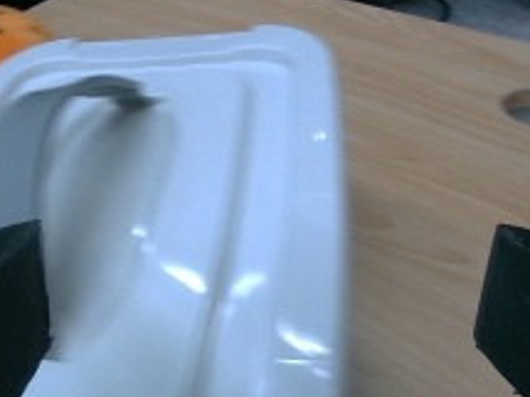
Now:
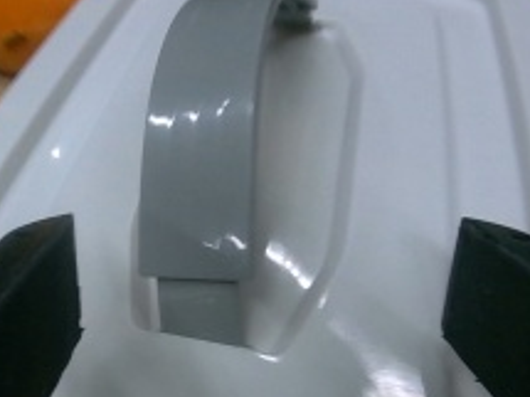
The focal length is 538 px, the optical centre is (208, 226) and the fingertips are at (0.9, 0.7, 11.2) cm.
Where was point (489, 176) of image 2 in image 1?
[267, 209]
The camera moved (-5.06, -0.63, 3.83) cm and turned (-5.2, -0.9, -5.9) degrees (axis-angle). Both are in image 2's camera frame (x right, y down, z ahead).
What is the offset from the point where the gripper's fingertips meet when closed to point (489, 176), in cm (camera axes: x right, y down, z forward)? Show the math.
Match in image 1: (267, 209)
Lens distortion: small
Without the rotation = (267, 209) rotated by (5.2, 0.9, 5.9) degrees = (280, 167)
Disparity in x = 280 - 489 = -209 px
Pixels from centre = 280 - 208 = 72 px
Depth = (focal length * move right - pixels from centre * move ahead) / disparity = (538 * (-5.06) - 72 * 3.83) / (-209) = (-2722.28 - 275.76) / (-209) = -2998.04 / (-209) = 14.3 cm
Right of the camera = (x - centre x) * depth / focal length = (489 - 208) * 14.3 / 538 = 7.5 cm
Down from the camera = (y - centre y) * depth / focal length = (176 - 226) * 14.3 / 538 = -1.3 cm
From the fingertips = (right, down, depth) - fingertips = (7.5, -1.3, 14.3) - (0.9, 0.7, 11.2) = (6.6, -2.0, 3.1) cm
If I closed now, would that point be between the fingertips? no
